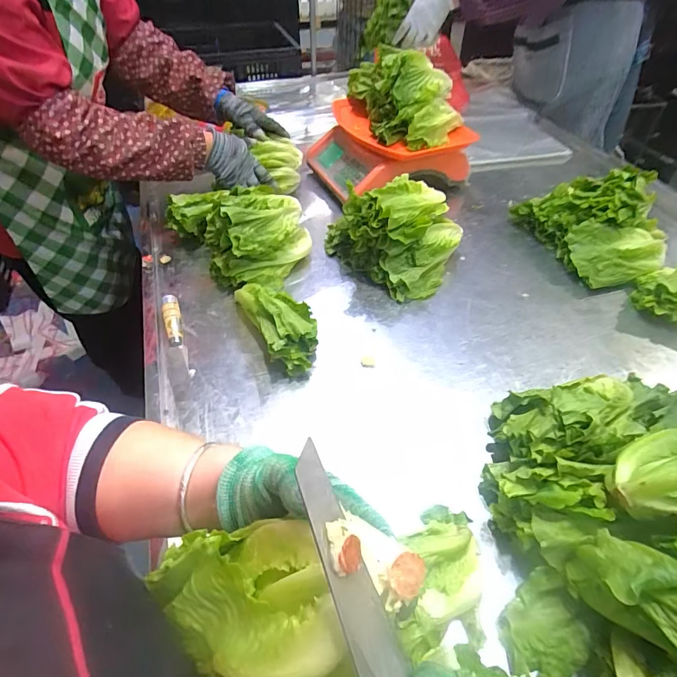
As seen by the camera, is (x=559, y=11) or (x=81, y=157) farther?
(x=559, y=11)

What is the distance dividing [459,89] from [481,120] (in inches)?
8.09

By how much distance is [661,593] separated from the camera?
301mm

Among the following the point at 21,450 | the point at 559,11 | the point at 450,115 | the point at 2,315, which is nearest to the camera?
the point at 21,450

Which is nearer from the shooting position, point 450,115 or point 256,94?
point 450,115

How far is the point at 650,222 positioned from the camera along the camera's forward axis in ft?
2.508

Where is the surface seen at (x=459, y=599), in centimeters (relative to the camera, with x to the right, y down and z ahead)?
(10.9, 23.4, 37.9)

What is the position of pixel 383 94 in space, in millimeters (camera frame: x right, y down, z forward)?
(87, -475, 824)

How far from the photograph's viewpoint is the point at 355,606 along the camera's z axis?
172 mm

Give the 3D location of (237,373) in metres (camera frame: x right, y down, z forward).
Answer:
(-0.142, 0.049, 0.593)

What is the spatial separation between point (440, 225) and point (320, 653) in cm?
66.2

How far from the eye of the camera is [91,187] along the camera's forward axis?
95.4 cm

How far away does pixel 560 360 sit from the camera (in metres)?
0.616

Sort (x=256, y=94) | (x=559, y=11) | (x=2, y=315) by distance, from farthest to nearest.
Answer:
(x=2, y=315)
(x=256, y=94)
(x=559, y=11)

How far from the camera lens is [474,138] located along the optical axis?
0.842 m

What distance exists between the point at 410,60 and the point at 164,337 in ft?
2.192

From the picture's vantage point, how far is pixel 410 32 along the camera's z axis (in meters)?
1.058

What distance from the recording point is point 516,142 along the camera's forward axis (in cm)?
111.0

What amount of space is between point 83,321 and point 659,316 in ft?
4.273

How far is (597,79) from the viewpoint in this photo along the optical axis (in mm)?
1092

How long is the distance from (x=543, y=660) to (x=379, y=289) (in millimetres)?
516

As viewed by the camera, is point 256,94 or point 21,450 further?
point 256,94

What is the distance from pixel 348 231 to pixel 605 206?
1.457 feet
